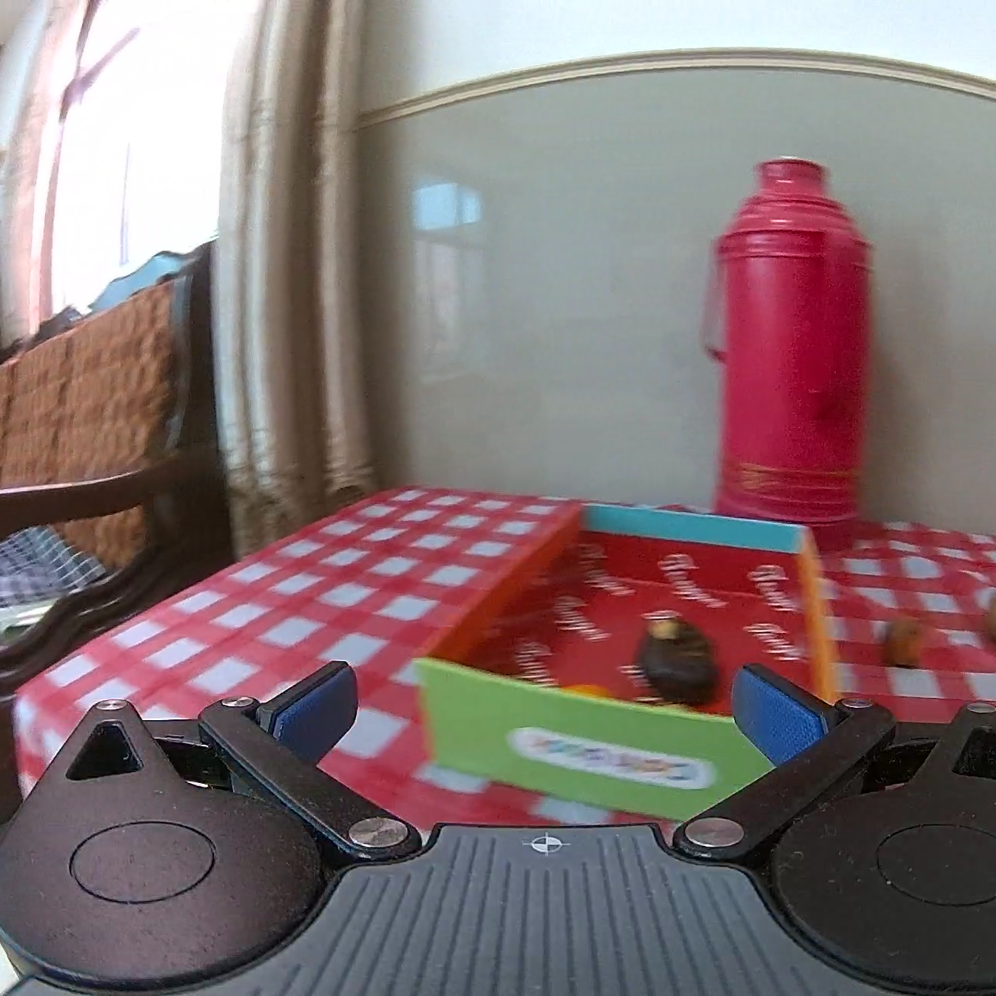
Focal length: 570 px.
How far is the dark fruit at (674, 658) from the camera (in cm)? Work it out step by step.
Real size ≈ 4.4 cm
Endpoints: (637, 651), (719, 668)
Apparent size = √((719 - 637)² + (668 - 651)²) = 84 px
Depth = focal length · real size / apparent size = 570 · 4.4 / 84 = 29.9 cm
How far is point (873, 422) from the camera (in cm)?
55.0
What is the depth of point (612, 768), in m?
0.20
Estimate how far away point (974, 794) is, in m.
0.06
